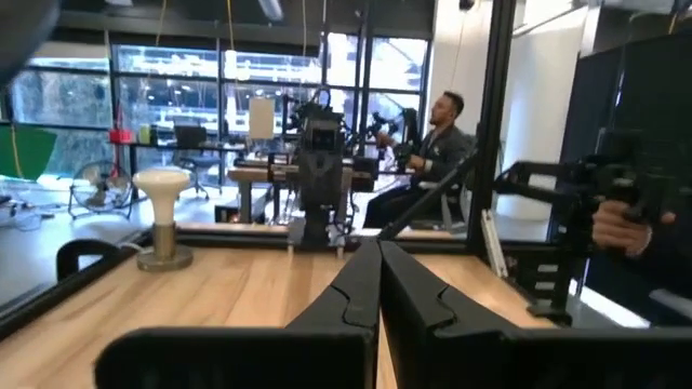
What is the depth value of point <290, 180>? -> 0.60 metres.
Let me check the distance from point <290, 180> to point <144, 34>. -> 4.82 metres.
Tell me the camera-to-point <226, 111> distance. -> 4.41 metres.
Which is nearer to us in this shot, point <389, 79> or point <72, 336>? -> Point <72, 336>.
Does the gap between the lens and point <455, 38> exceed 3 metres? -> Yes.
